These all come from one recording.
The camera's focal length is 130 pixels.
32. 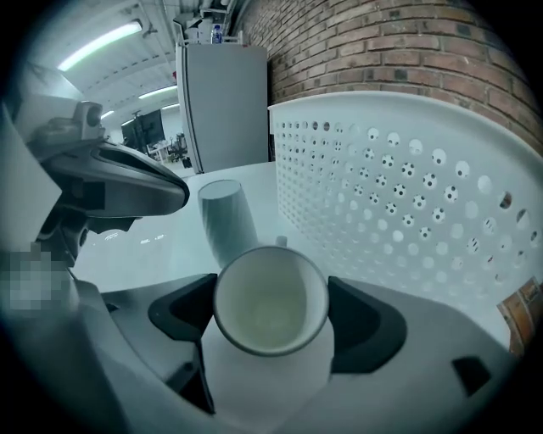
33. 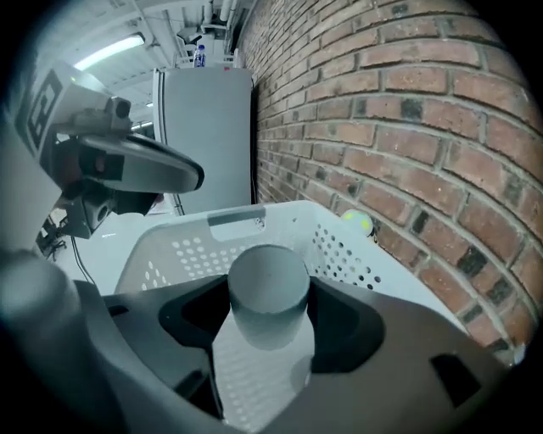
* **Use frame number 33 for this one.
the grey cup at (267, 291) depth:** 68 mm
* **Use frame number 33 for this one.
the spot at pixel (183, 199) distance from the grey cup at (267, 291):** 887 mm
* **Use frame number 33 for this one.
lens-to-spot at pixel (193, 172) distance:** 89 mm
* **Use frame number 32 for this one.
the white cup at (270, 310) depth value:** 71 mm
